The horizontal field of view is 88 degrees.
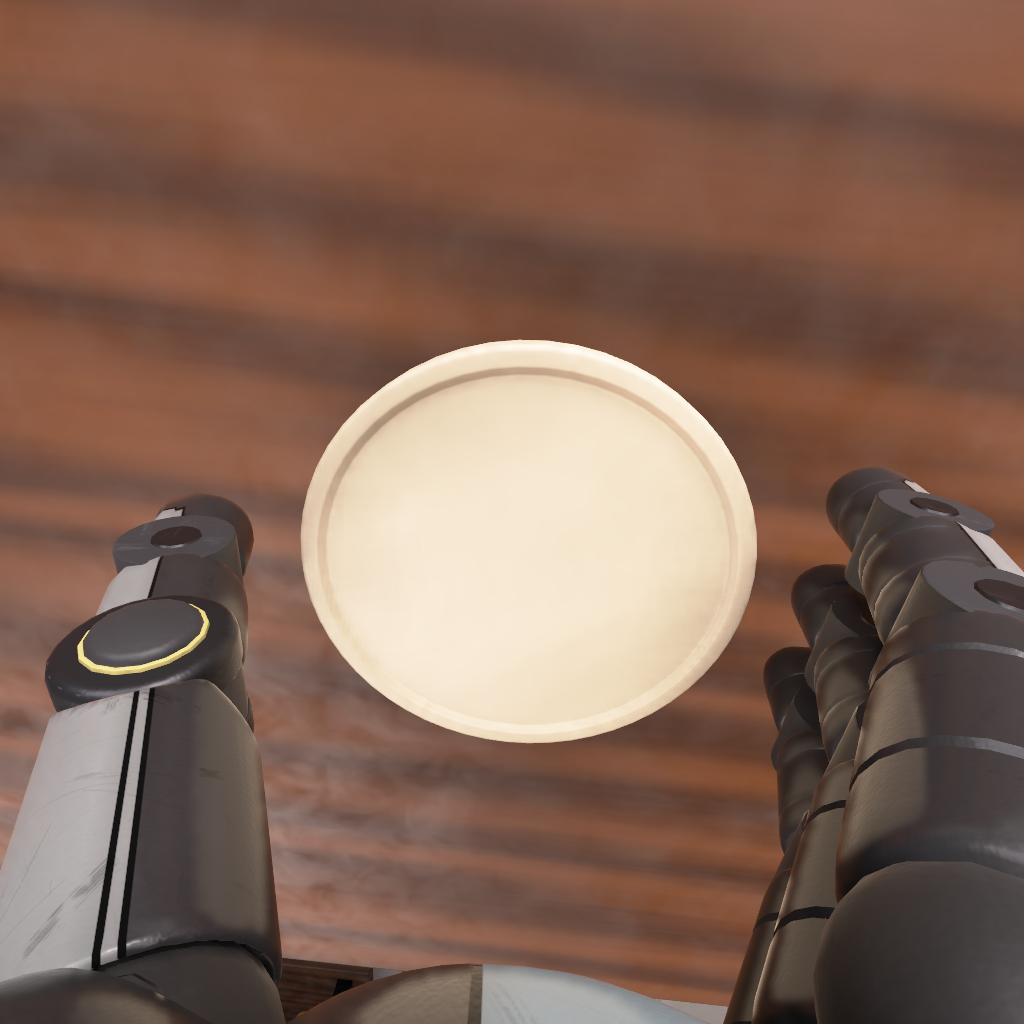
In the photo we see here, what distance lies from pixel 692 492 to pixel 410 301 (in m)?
0.116

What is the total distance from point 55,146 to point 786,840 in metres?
0.286

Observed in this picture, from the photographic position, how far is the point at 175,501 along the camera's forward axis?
15.0cm

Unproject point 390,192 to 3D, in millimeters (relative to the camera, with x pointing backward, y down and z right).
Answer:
(-171, -102, -39)

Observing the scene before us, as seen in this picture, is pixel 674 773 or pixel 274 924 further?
pixel 674 773

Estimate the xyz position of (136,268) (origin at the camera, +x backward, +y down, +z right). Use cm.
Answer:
(-18.4, -8.4, -13.0)

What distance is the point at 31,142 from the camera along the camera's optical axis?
170 millimetres

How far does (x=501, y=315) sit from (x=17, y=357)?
18.2cm

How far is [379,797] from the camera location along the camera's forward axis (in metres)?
0.290

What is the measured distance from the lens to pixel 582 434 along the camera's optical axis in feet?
0.427

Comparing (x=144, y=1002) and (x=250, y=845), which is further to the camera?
(x=250, y=845)

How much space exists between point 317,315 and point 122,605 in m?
0.122

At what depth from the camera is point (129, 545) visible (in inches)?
4.88

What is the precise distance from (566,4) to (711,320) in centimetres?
9.9

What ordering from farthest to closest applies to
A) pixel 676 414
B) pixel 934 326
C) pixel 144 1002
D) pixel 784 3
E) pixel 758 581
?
pixel 758 581 → pixel 934 326 → pixel 784 3 → pixel 676 414 → pixel 144 1002

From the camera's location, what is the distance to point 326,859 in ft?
1.031

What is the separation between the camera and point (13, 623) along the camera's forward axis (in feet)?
0.826

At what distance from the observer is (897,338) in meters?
0.181

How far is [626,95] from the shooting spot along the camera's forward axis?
0.516 feet

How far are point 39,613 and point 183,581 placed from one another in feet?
0.679

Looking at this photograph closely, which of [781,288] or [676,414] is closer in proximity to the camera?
[676,414]

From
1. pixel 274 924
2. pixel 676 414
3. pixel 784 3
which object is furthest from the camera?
pixel 784 3

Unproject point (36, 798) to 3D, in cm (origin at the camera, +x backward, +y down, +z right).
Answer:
(-7.0, 3.8, -6.2)
